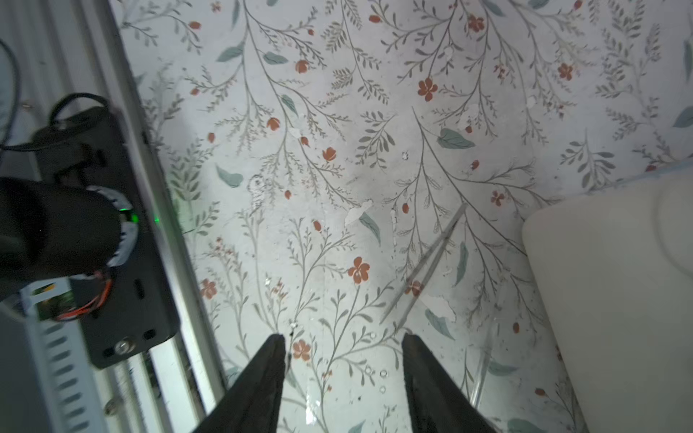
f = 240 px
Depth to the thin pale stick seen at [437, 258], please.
Around 8.1 in.

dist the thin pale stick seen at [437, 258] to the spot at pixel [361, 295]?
2.8 in

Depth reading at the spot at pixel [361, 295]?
It's roughly 8.0 in from the lens.

